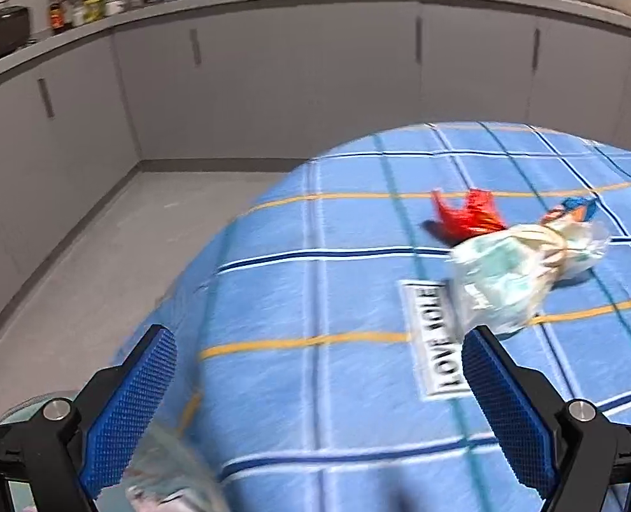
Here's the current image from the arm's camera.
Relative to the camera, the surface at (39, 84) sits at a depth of 99.7 cm.
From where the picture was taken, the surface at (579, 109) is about 116.9 cm away.
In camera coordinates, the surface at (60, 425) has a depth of 6.5 cm.
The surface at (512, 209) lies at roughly 34.2 cm from the camera.
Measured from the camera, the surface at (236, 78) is 136.5 cm away.
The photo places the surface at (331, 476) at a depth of 17.0 cm.
